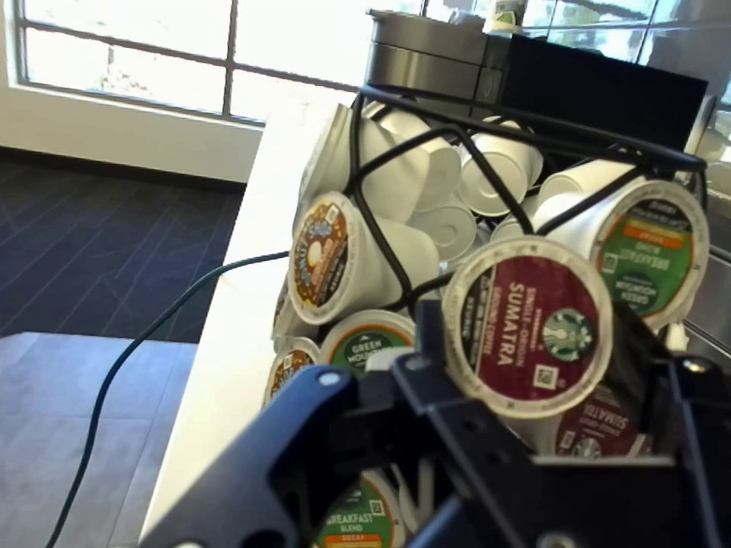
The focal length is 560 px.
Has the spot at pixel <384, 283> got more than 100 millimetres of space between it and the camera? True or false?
True.
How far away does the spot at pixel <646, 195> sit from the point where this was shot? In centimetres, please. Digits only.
17.5
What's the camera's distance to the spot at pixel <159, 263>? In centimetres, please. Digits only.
280.9
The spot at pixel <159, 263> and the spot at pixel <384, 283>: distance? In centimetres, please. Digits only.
279.4
